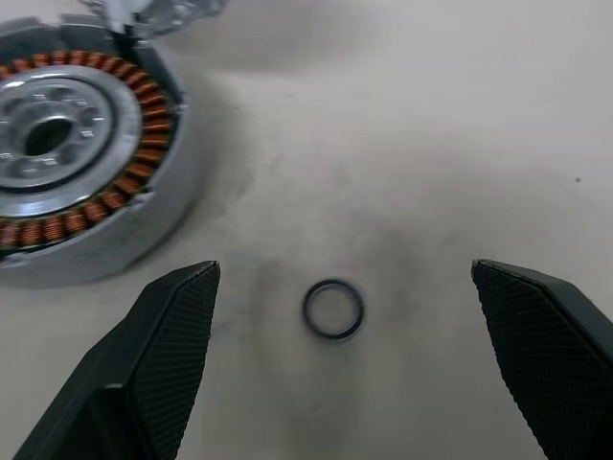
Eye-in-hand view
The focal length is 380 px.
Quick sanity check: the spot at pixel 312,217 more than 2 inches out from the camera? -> Yes.
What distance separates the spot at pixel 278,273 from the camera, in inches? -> 4.8 inches.
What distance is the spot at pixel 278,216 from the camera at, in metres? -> 0.130 metres.
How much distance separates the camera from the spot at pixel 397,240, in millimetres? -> 127 millimetres.
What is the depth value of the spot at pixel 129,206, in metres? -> 0.107 metres.
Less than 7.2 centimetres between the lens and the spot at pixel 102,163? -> No.
